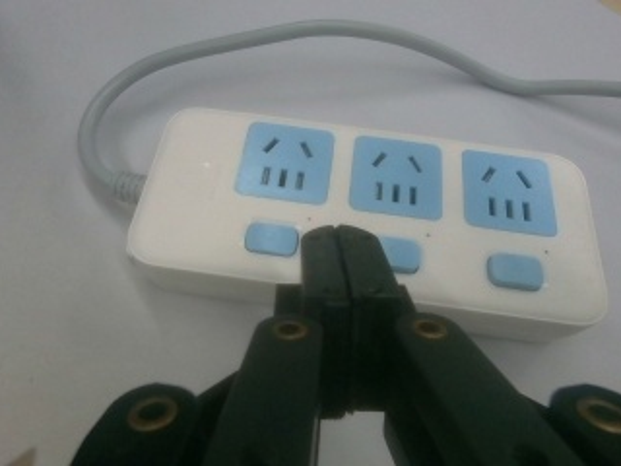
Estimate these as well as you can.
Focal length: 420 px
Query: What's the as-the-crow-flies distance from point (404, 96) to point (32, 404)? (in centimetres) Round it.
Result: 21
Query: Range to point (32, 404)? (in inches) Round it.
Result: 6
